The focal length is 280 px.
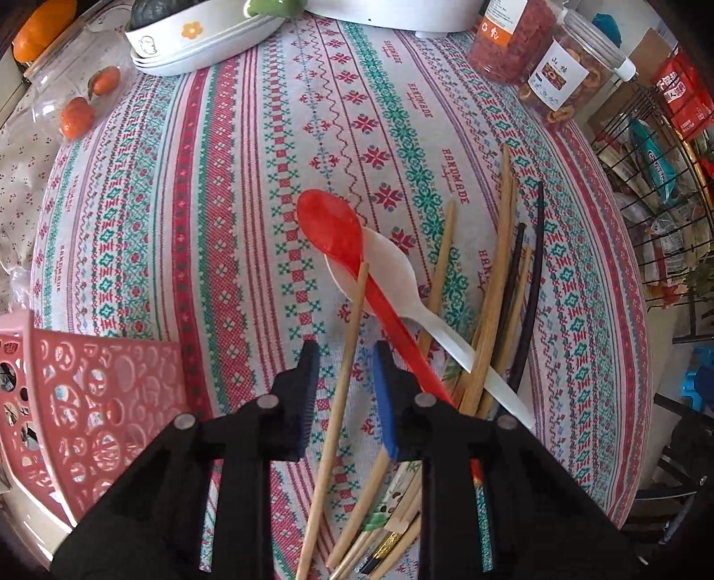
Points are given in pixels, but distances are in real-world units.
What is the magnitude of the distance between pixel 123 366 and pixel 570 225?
0.278 meters

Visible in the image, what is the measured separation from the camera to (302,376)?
0.300 ft

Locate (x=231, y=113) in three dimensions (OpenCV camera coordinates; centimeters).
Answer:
(-8.3, -12.2, 16.1)

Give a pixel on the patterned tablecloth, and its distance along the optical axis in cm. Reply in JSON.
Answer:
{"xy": [250, 188], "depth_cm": 14.9}

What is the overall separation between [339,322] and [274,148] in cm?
11.3

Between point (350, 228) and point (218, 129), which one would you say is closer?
point (350, 228)

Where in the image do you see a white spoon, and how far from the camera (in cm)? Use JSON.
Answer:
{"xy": [393, 272], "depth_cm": 13.2}

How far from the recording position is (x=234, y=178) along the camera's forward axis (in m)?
0.150

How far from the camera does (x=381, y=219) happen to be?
0.483 feet

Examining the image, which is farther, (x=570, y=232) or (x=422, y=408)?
(x=570, y=232)

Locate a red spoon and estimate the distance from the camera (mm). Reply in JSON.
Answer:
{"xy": [332, 232], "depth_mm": 128}

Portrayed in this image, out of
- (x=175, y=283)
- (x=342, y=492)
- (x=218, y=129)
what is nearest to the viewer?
(x=342, y=492)

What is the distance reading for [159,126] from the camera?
158 millimetres

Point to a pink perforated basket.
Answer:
(85, 396)

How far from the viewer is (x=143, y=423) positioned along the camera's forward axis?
0.081m

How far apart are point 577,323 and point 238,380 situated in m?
0.214

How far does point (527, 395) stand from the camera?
0.128 meters

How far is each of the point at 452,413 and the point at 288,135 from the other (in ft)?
0.566

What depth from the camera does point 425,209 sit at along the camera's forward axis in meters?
0.150

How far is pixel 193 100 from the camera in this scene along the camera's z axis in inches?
6.42

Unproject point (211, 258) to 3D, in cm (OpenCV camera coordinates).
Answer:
(-7.4, -1.2, 14.0)
